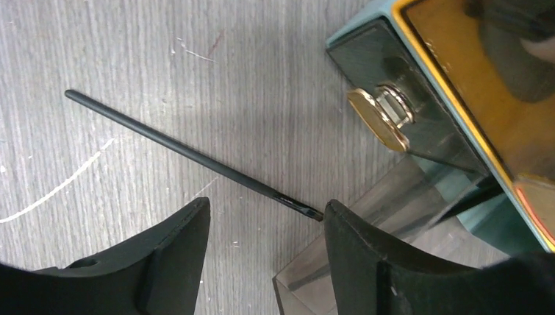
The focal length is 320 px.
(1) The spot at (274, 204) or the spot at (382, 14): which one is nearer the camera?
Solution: the spot at (382, 14)
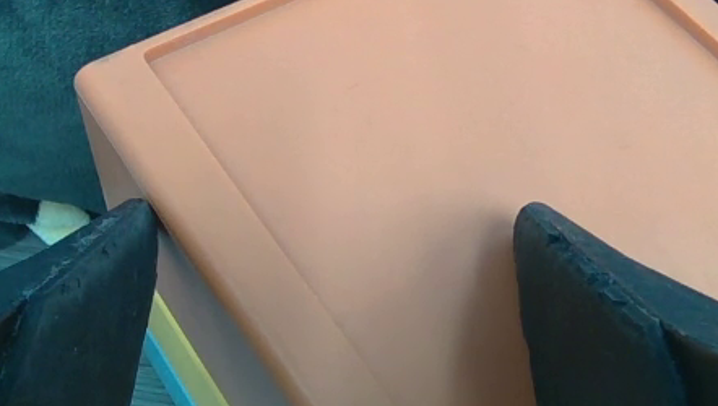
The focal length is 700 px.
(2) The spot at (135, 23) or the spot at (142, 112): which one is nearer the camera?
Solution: the spot at (142, 112)
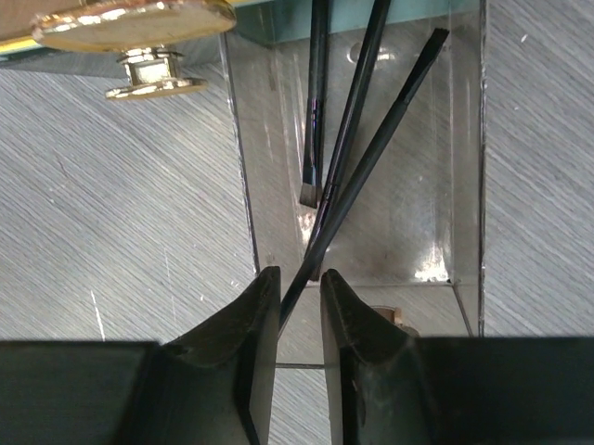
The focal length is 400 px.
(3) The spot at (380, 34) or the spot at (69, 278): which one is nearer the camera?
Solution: the spot at (380, 34)
